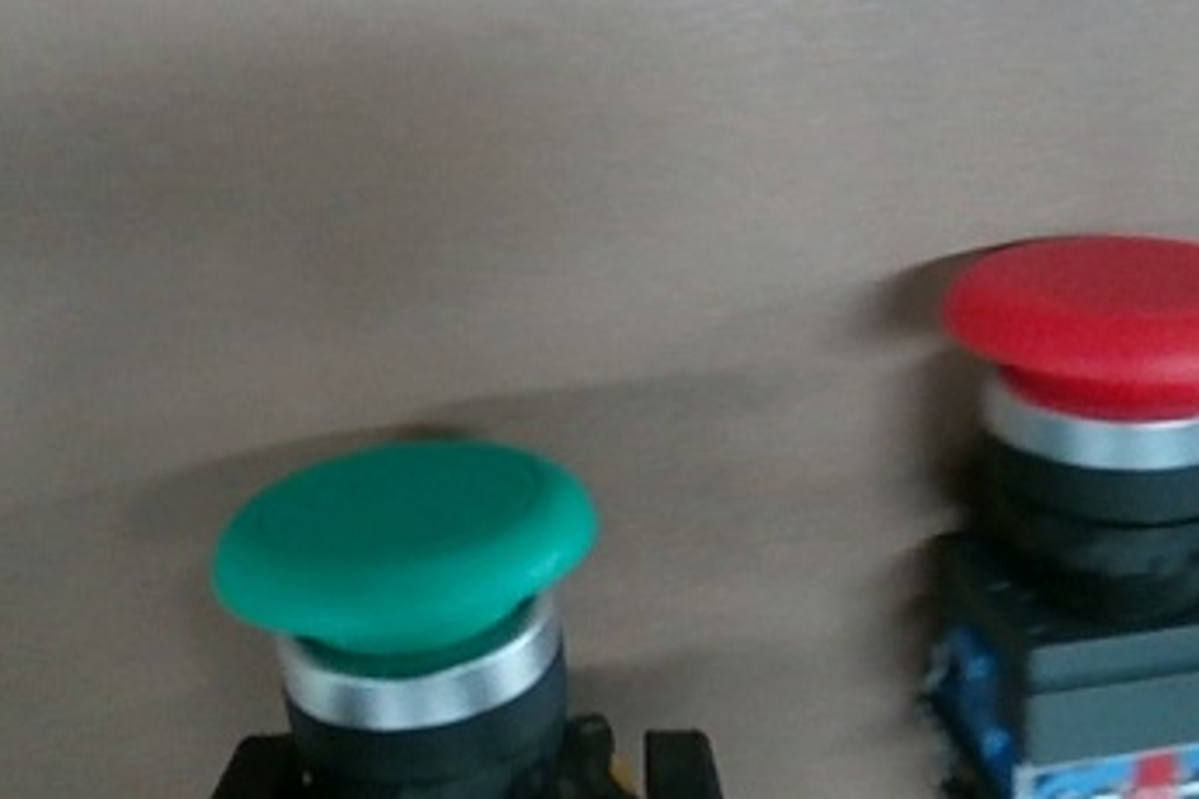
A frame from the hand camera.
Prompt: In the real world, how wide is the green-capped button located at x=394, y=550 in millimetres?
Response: 37 mm

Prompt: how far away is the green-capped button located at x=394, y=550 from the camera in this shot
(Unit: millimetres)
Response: 126 mm

